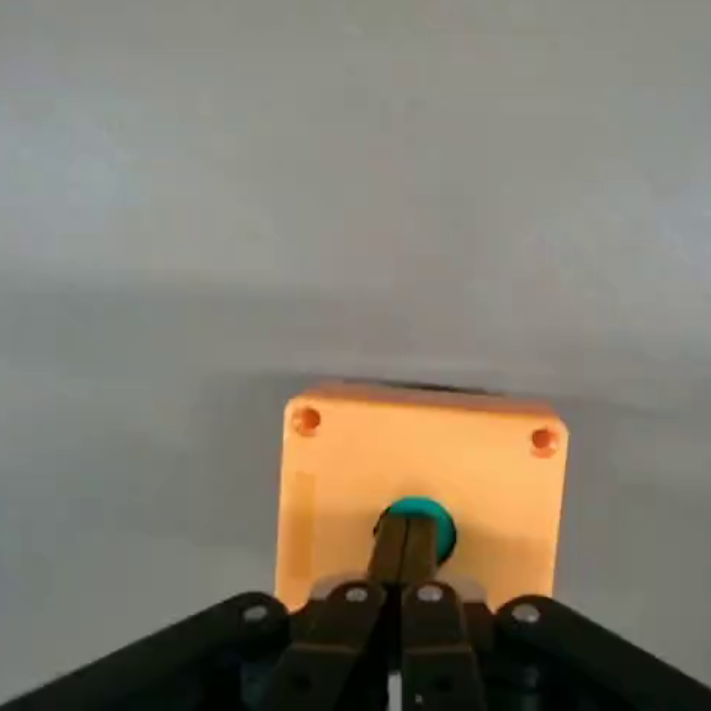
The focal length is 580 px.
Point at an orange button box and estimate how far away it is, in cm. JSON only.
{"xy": [335, 470], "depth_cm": 16.6}
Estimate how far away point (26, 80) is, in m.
0.21
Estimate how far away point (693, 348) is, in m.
0.23
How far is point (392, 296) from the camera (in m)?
0.22
